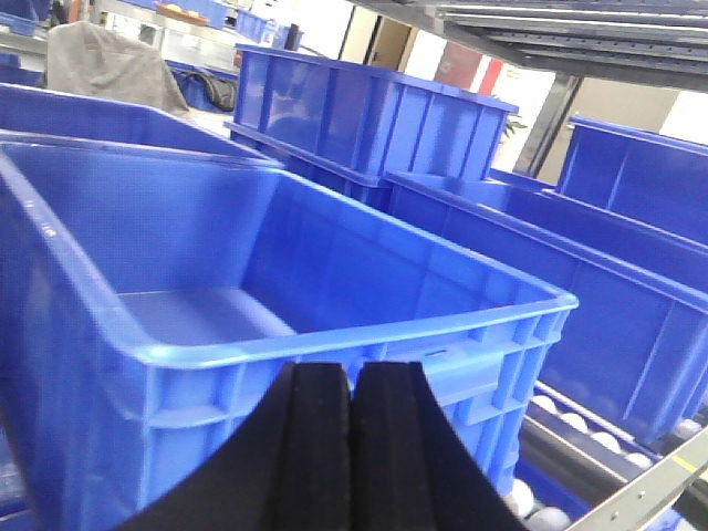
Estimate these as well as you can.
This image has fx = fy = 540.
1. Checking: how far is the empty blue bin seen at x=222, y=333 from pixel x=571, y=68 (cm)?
It comes to 114.5 centimeters.
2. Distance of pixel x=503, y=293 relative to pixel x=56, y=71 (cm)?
My estimate is 144.9 centimeters.
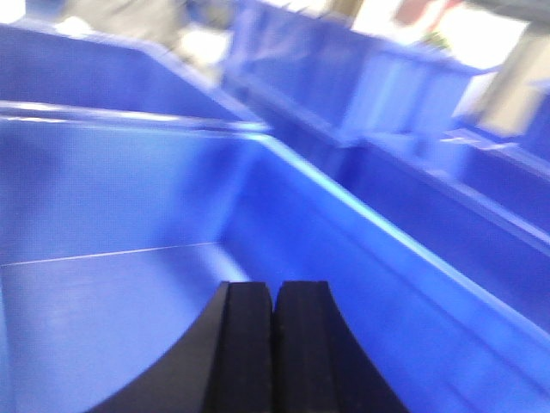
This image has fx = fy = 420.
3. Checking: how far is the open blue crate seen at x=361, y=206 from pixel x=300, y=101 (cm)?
It comes to 35.0 centimeters.
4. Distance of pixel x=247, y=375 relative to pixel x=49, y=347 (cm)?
My estimate is 33.7 centimeters.
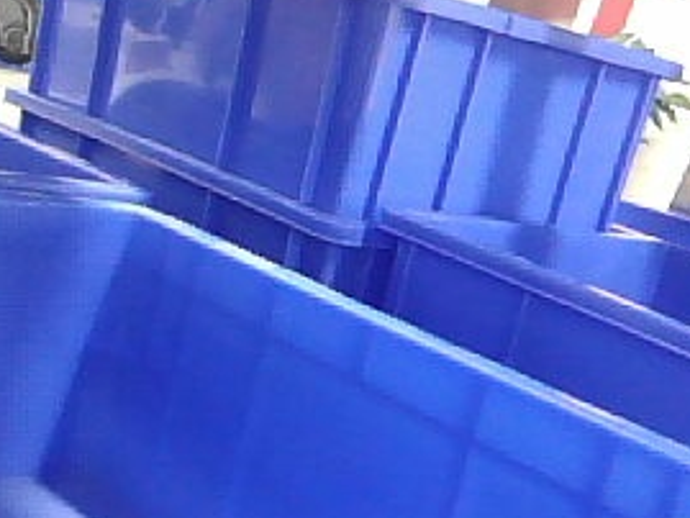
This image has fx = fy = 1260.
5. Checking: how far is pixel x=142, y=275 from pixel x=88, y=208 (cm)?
It comes to 4.3 centimeters.
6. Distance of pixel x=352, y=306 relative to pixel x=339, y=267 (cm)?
My estimate is 29.2 centimeters.
